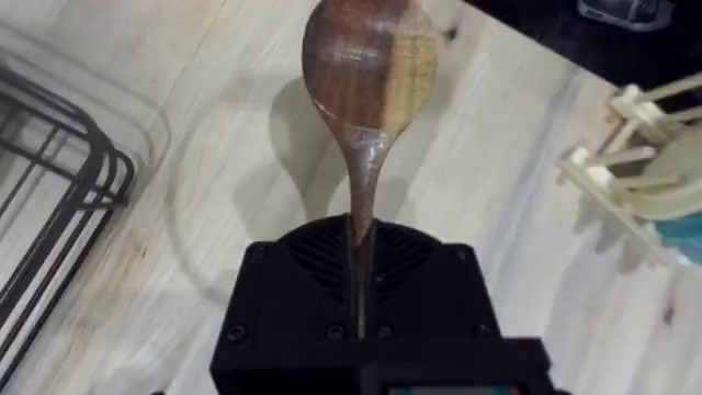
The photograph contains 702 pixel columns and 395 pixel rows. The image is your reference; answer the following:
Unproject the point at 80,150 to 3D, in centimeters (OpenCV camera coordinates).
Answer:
(-18.5, -2.7, 26.9)

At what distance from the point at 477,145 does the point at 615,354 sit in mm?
197

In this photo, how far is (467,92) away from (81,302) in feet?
1.020

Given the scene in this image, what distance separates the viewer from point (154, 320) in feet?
0.886

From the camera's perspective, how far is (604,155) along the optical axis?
1.033 feet

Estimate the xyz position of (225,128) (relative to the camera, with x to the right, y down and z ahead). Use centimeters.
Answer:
(-9.3, -4.5, 28.4)

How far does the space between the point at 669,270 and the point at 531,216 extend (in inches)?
5.01

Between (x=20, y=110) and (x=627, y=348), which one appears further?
(x=627, y=348)

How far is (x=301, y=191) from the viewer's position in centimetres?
28.9

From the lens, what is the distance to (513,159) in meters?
0.314

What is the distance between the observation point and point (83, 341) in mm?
264

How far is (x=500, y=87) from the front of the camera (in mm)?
316

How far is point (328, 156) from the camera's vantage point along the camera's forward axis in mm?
294

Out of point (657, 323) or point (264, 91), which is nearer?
point (264, 91)

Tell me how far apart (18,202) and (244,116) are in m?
0.155

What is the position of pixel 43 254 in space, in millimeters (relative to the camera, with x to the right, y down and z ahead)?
(-144, 29, 184)

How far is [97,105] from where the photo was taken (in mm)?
273

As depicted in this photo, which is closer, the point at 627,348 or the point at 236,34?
the point at 236,34

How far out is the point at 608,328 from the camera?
31.5 centimetres

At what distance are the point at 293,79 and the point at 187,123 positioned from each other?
3.20 inches

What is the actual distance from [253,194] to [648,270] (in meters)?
0.317
